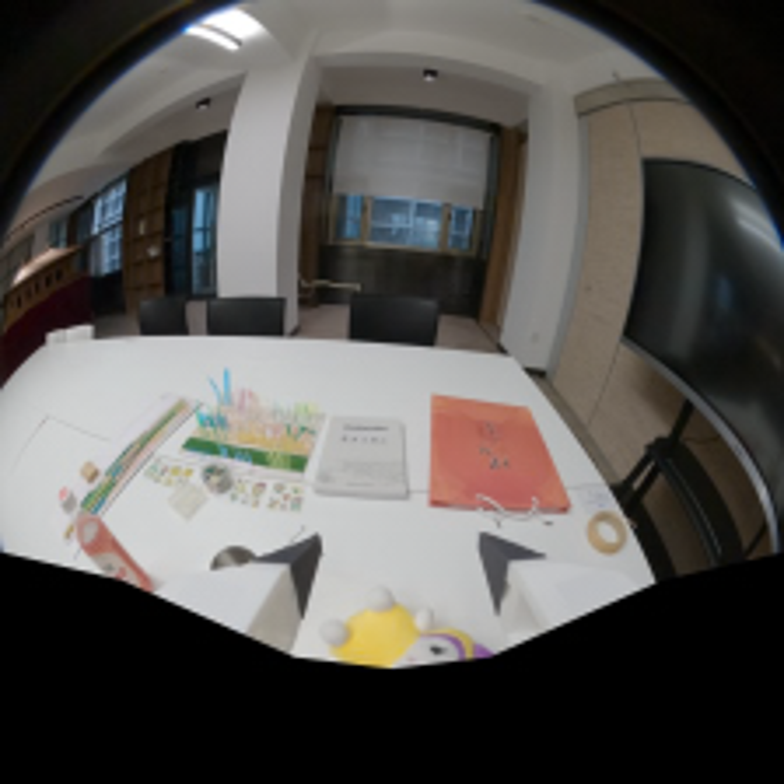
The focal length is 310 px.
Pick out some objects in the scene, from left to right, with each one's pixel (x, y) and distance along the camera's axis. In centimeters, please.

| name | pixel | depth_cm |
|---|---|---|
| black chair | [166, 316] | 158.4 |
| black chair | [225, 316] | 146.0 |
| round metal object | [236, 554] | 31.9 |
| white book | [362, 456] | 61.1 |
| black chair | [372, 316] | 174.6 |
| white window blind | [376, 155] | 355.9 |
| yellow plush toy | [386, 635] | 26.0 |
| orange paper bag | [477, 449] | 65.7 |
| tape roll | [614, 519] | 46.8 |

